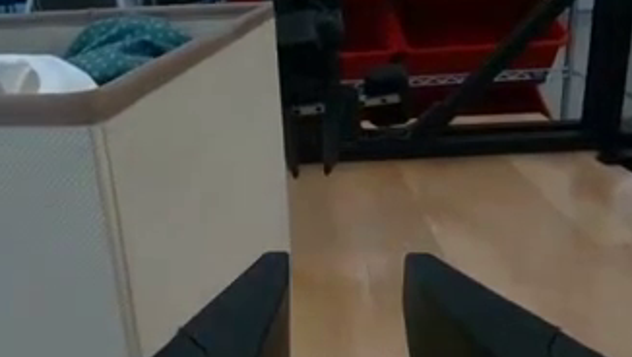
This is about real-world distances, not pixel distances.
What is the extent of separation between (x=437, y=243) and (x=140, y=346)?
325 millimetres

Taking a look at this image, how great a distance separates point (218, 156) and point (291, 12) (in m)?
0.296

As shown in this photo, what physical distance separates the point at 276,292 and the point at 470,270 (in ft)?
1.400

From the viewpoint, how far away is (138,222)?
9.94 inches

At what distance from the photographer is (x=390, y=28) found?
216.5cm

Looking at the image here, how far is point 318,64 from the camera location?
0.570m

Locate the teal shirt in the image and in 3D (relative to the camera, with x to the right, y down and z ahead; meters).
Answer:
(123, 45), at (-0.128, -0.088, 0.412)

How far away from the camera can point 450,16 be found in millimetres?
2209

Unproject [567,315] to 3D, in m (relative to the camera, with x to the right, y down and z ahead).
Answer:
(0.170, 0.093, 0.431)

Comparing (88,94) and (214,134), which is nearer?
(88,94)

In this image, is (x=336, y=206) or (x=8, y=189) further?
(x=336, y=206)

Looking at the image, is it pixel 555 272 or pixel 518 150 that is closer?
pixel 555 272

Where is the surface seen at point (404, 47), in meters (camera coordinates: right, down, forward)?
(0.297, -0.445, 2.142)

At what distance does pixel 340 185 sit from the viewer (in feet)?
2.221

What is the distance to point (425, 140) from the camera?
0.768 m

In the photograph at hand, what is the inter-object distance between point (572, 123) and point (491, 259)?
364mm

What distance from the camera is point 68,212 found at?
23.2 centimetres

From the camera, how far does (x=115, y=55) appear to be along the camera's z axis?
398 millimetres
